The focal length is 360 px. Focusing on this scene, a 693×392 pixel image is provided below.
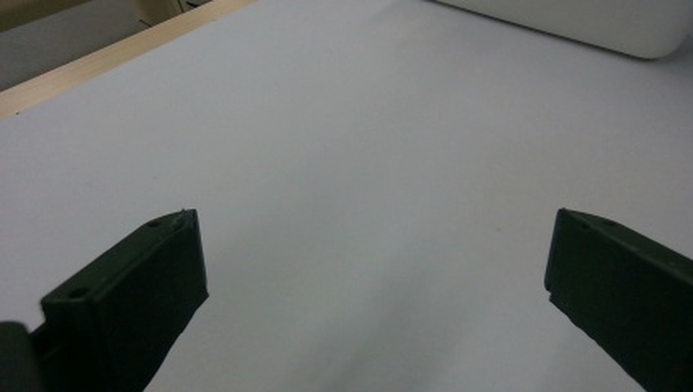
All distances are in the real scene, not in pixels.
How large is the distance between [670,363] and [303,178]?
0.196 m

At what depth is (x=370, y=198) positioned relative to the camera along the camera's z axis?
0.222 m

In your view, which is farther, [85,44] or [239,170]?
[85,44]

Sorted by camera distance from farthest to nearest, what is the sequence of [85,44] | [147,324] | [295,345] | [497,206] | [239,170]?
[85,44]
[239,170]
[497,206]
[295,345]
[147,324]

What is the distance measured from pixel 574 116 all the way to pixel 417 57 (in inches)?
5.42

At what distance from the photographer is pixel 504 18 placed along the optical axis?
338mm

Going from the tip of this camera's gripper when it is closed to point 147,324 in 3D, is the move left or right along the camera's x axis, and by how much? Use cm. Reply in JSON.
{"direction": "left", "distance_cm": 4.7}

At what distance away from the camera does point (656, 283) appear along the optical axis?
66mm

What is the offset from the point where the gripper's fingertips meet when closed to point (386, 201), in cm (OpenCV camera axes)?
(1.5, -0.4, 10.6)

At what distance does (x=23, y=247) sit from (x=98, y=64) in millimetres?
240

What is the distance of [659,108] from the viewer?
25.9 centimetres

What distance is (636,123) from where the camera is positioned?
0.252 metres

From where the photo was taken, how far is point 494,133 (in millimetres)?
255

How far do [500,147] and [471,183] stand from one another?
42 millimetres

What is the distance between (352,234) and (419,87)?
153 mm

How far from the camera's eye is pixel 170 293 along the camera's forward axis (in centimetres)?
7.4

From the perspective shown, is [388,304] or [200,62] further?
[200,62]

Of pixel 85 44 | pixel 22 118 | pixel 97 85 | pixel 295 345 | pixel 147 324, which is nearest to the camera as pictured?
pixel 147 324

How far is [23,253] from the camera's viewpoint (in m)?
0.204

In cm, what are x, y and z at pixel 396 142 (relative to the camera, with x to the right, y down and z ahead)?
(3.5, -3.8, 25.2)

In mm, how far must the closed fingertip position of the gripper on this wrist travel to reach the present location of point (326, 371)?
88

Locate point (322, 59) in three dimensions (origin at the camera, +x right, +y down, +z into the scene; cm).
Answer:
(-2.2, -12.6, 32.6)

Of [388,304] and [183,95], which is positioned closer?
[388,304]

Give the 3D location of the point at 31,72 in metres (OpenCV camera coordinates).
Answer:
(-1.367, -0.537, 1.530)

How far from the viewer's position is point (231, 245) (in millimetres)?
204

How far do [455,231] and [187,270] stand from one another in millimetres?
159

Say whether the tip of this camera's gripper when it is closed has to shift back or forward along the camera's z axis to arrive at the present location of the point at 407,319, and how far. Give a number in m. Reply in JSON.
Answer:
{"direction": "forward", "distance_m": 0.060}
